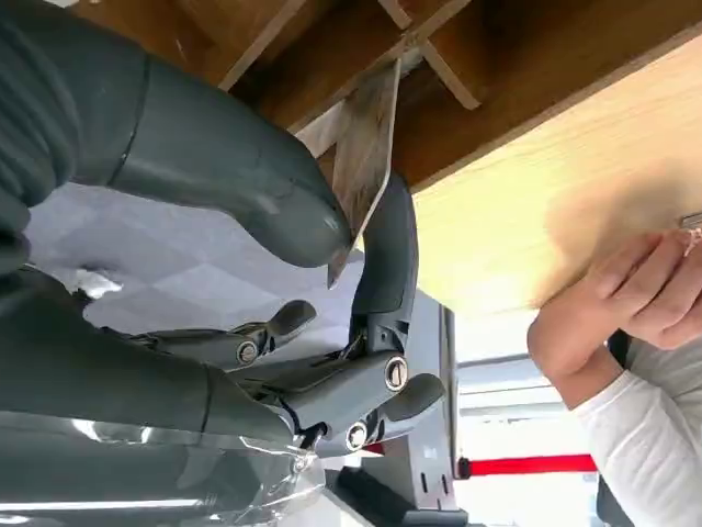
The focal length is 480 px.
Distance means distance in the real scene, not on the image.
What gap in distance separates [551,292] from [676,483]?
30.9 centimetres

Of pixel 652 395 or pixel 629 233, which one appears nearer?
pixel 629 233

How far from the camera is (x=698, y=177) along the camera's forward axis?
1.212ft

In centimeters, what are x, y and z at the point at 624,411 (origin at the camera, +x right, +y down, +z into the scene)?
(36.8, 19.8, 62.4)

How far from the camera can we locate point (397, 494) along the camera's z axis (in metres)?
1.150

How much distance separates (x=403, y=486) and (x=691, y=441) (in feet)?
2.301

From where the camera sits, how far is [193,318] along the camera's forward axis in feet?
9.606

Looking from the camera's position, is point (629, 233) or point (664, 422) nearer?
point (629, 233)

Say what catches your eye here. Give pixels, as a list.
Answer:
- card (366, 154)

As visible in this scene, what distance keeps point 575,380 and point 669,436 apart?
139mm

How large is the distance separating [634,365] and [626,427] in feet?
0.474

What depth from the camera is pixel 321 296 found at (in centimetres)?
260.8

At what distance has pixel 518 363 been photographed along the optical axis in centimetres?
374.0

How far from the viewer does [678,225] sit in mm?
427

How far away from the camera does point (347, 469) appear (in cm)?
125.3

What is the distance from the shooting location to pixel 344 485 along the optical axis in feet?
3.938

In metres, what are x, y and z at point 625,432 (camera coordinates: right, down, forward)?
(0.367, 0.225, 0.621)
